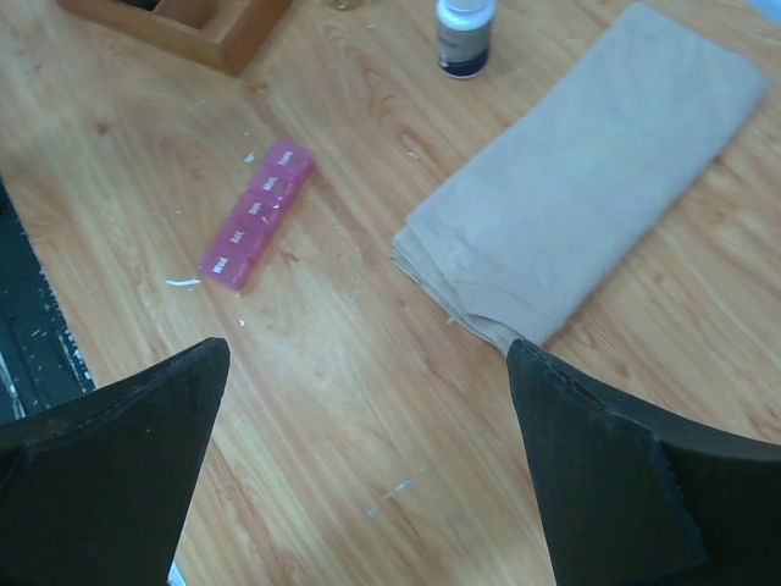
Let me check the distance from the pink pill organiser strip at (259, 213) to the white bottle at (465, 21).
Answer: Looks like 24.1 centimetres.
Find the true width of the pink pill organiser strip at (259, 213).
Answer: Around 4.2 centimetres across.
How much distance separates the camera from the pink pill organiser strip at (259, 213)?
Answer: Roughly 41.9 centimetres.
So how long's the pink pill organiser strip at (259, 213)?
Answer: Best guess, 14.1 centimetres.
